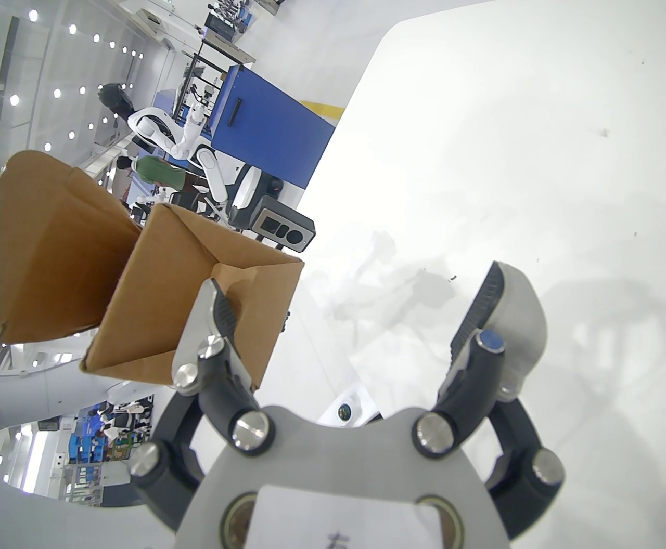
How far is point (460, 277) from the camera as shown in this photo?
311 mm

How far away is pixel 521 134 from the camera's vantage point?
29.5cm

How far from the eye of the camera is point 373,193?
0.461 metres

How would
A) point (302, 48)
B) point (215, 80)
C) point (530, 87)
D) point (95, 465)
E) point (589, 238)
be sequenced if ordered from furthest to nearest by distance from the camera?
1. point (95, 465)
2. point (215, 80)
3. point (302, 48)
4. point (530, 87)
5. point (589, 238)

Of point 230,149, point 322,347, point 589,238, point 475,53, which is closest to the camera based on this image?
point 589,238

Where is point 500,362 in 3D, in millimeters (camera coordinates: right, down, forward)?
(44, 27, 68)

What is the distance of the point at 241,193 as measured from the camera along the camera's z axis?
2.438 metres

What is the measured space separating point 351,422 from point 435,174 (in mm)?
707

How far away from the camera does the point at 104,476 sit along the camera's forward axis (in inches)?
157.79

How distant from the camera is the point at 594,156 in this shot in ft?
0.777

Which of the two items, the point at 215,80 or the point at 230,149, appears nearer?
the point at 230,149

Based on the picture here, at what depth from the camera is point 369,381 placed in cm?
37.5

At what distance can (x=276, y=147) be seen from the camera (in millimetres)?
1402

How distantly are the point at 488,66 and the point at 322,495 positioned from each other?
0.492 m

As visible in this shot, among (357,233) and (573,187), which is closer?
(573,187)

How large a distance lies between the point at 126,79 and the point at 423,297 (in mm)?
7311

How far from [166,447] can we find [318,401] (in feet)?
5.154

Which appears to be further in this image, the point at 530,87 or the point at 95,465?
the point at 95,465

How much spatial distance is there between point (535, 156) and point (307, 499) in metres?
0.364

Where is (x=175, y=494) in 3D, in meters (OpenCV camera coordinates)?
(-0.042, 0.057, 0.057)

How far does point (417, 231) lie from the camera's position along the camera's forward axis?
0.374m

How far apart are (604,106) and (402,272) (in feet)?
0.926

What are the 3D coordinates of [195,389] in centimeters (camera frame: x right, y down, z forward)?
(-4.6, 3.9, 7.6)
